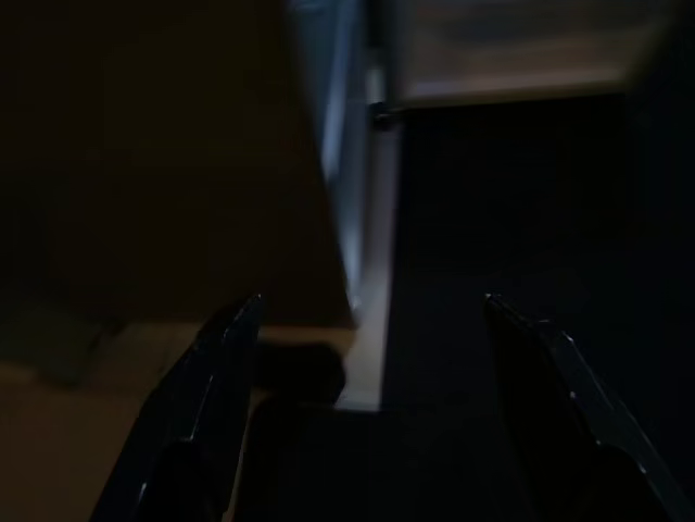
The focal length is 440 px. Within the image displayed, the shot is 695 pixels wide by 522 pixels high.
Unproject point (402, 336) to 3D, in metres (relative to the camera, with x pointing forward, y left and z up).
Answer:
(0.570, -0.063, -0.097)

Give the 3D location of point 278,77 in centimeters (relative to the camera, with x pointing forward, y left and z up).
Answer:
(23.7, 4.1, 10.1)

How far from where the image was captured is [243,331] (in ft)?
0.295

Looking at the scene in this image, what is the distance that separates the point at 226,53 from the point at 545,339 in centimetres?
21.6

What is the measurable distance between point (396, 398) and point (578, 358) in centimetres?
48.4

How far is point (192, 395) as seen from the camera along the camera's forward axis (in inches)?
2.72

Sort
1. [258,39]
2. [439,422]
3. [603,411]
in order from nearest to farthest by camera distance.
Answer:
1. [603,411]
2. [258,39]
3. [439,422]

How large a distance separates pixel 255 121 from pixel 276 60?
44 millimetres

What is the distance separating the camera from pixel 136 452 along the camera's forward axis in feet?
0.203

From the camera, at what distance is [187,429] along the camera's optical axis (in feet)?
0.211

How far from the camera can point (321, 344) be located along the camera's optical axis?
57.6 centimetres

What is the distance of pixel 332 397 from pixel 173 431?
1.646 ft

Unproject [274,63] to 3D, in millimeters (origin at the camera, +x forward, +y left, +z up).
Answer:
(230, 42, 105)

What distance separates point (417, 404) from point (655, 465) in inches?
19.31

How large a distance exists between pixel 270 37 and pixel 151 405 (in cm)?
20.2

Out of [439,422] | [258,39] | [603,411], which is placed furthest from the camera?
[439,422]

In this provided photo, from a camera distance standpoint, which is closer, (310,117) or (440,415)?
(310,117)

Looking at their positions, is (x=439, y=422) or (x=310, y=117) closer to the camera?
(x=310, y=117)

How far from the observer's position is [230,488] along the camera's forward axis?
0.081 meters

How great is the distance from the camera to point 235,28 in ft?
0.703

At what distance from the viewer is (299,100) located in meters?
0.249

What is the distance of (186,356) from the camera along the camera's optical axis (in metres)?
0.080
